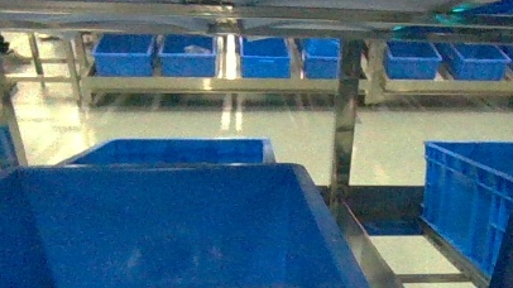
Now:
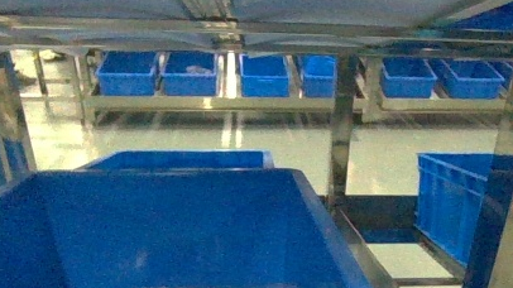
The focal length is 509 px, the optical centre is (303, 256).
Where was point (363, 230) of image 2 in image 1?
[366, 222]
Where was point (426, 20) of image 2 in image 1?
[444, 5]
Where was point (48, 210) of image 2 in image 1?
[33, 207]
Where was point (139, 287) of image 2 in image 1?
out of view
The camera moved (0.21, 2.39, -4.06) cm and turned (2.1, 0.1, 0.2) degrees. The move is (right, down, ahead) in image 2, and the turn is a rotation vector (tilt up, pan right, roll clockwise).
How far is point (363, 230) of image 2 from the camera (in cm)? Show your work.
In image 1: (366, 222)
Lens distortion: small
Corrected for the turn = (366, 222) rotated by (-2.1, -0.1, -0.2) degrees = (365, 240)
Shift in y = 240 - 230 = 10 px
Pixels from centre = 240 - 256 = -16 px
Depth = (focal length · move down - pixels from centre · move ahead) / shift = (509 · 2.39 - (-16) · (-4.06)) / 10 = (1216.51 - 64.96) / 10 = 1151.55 / 10 = 115.2 cm
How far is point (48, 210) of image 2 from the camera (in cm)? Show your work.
In image 1: (33, 207)
Lens distortion: small
Corrected for the turn = (33, 207) rotated by (-2.1, -0.1, -0.2) degrees = (32, 227)
Shift in y = 227 - 210 = 17 px
Pixels from centre = 227 - 256 = -29 px
Depth = (focal length · move down - pixels from centre · move ahead) / shift = (509 · 2.39 - (-29) · (-4.06)) / 17 = (1216.51 - 117.74) / 17 = 1098.77 / 17 = 64.6 cm
